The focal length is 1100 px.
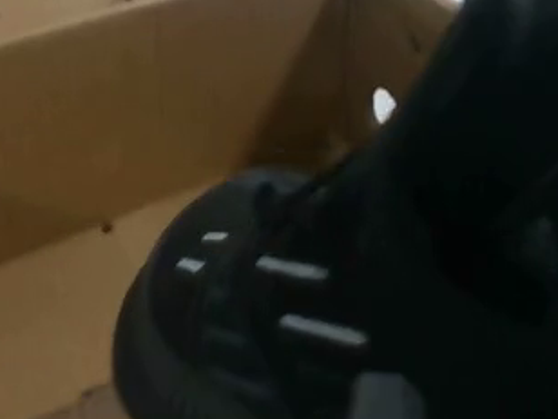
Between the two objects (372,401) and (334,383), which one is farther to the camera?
(334,383)

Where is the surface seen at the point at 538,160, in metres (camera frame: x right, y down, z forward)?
(0.048, -0.009, 0.202)

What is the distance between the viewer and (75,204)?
1.889 ft

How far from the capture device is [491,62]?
0.200 m

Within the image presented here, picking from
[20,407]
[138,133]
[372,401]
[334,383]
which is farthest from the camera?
[138,133]

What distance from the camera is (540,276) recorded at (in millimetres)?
211

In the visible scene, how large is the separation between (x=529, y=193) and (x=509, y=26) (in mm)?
31

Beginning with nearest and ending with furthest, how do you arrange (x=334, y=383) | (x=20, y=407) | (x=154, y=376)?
(x=334, y=383) < (x=154, y=376) < (x=20, y=407)

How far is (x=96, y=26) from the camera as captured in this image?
527 millimetres

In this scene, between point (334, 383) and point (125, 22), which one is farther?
point (125, 22)

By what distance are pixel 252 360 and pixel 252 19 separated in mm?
389

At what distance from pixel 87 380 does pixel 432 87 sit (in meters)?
0.333

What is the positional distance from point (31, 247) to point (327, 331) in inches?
15.47

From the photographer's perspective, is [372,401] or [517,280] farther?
[517,280]

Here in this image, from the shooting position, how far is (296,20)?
23.60 inches

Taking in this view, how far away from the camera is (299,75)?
62.2 cm

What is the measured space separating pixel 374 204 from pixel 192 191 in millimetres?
408

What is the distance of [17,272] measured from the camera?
561mm

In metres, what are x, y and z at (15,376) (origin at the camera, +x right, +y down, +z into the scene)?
(-0.121, 0.077, 0.507)

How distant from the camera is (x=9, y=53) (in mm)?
509

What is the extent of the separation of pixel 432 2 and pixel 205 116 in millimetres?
135

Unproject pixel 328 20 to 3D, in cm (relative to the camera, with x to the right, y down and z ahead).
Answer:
(2.8, -10.5, 61.4)

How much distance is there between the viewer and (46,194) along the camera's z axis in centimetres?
56.2
